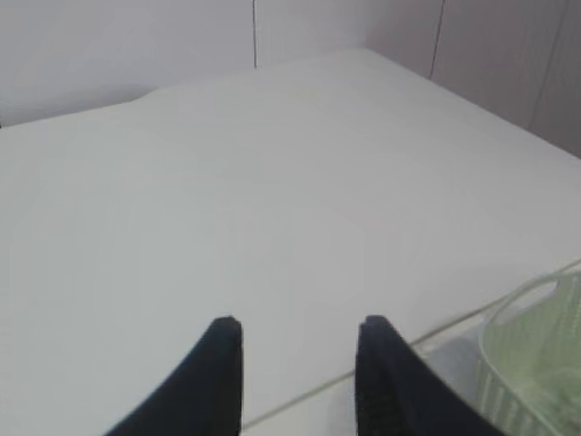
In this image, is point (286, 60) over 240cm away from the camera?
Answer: no
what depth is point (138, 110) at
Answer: ~83.2cm
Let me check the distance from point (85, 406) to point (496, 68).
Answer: ~109.7cm
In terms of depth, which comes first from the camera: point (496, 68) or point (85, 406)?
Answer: point (85, 406)
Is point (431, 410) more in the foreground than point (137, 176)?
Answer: yes
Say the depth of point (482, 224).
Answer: ~62.0cm
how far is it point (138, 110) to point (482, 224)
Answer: ~50.4cm
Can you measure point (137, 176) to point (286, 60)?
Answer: ~40.4cm
